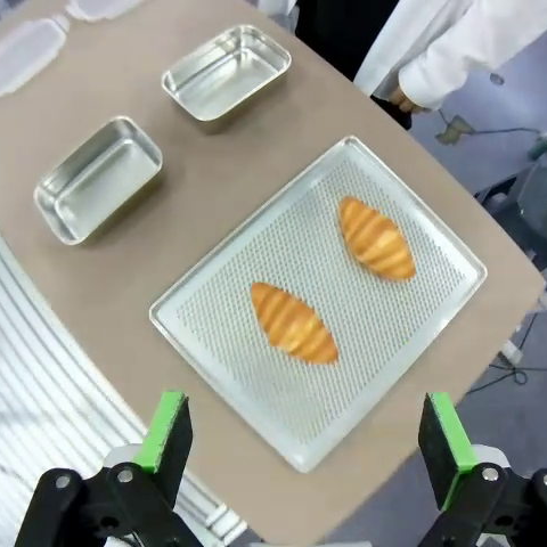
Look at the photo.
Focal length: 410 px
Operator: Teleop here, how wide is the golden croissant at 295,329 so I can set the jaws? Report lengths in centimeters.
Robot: ~6.4 cm
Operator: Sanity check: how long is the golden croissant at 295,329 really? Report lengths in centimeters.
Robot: ~12.3 cm
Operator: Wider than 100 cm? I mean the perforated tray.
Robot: no
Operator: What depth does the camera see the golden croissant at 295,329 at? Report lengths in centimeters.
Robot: ~51.4 cm
